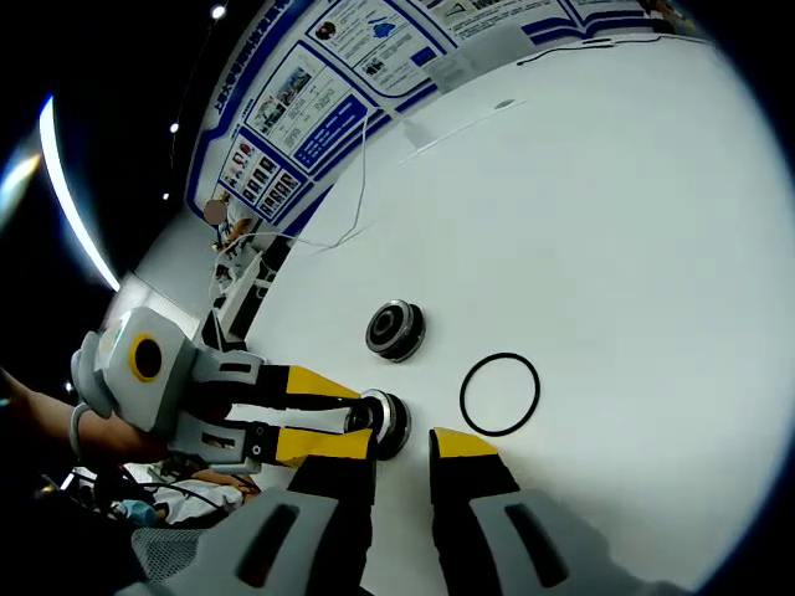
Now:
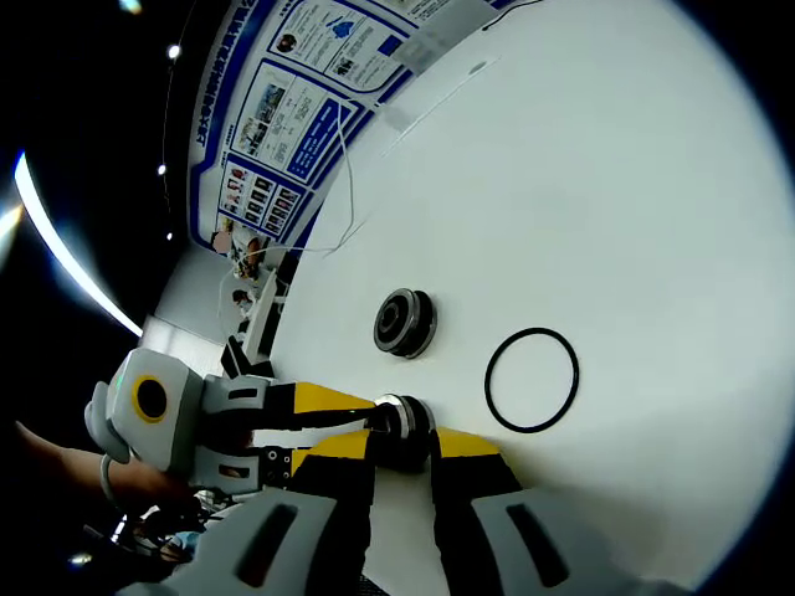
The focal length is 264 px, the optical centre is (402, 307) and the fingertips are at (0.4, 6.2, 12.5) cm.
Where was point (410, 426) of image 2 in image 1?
[392, 420]
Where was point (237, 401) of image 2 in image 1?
[229, 374]
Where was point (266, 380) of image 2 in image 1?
[260, 358]
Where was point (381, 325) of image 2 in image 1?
[375, 329]
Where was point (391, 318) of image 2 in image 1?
[386, 324]
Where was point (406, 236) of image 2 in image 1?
[407, 252]
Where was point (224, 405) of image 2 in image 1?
[214, 375]
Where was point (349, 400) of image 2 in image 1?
[338, 389]
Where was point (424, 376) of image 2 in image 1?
[407, 379]
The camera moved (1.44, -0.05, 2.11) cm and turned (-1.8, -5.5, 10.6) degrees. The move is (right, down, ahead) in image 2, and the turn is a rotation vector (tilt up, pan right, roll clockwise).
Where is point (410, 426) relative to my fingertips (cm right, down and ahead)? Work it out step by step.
Same point in image 1: (392, 420)
Lens distortion: small
Without the rotation = (392, 420) rotated by (1.8, 5.5, -10.6) degrees = (437, 408)
Disparity in x = 437 - 410 = 27 px
Pixels from centre = 437 - 402 = 35 px
Depth = (focal length * move right - pixels from centre * move ahead) / disparity = (264 * 1.44 - 35 * 2.11) / 27 = (380.16 - 73.85) / 27 = 306.31 / 27 = 11.3 cm
Right of the camera: about 0.4 cm
Down from the camera: about 5.5 cm
Offset = (right, down, depth) - fingertips = (0.4, 5.5, 11.3) - (0.4, 6.2, 12.5) = (0.0, -0.7, -1.2) cm
If I closed now, would that point be between the fingertips? yes
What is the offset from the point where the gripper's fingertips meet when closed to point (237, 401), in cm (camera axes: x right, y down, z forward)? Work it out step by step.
Same point in image 1: (229, 374)
Lens distortion: too large to triangulate
Depth by eye: about 13.7 cm
Right of the camera: about -10.5 cm
Down from the camera: about 6.0 cm
Offset = (right, down, depth) - fingertips = (-10.5, 6.0, 13.7) - (0.4, 6.2, 12.5) = (-10.9, -0.2, 1.2) cm
If I closed now, would that point be between the fingertips? no
